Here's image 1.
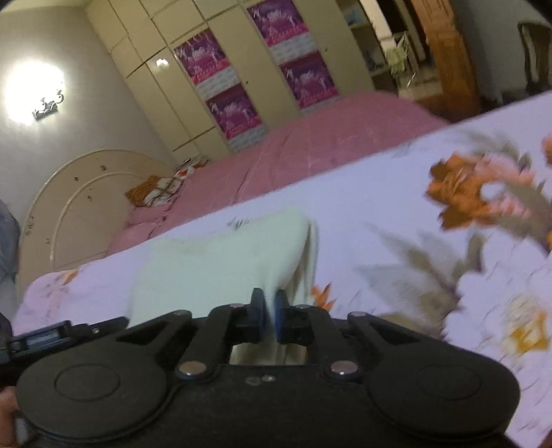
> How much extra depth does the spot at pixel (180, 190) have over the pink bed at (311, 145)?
0.63 m
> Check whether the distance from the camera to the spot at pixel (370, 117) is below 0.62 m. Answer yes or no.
No
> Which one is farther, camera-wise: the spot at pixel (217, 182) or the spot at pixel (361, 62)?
The spot at pixel (361, 62)
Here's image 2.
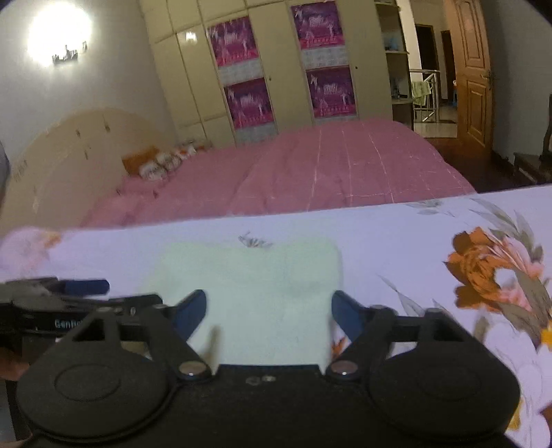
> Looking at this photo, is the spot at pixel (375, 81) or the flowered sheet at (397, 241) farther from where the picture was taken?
The spot at pixel (375, 81)
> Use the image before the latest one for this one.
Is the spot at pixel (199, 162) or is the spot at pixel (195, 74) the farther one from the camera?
The spot at pixel (199, 162)
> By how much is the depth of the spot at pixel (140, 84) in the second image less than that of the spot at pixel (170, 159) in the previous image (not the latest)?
0.65 m
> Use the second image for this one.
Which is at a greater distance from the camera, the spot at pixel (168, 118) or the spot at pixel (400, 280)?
The spot at pixel (168, 118)
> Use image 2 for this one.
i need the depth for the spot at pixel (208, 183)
1.38 m
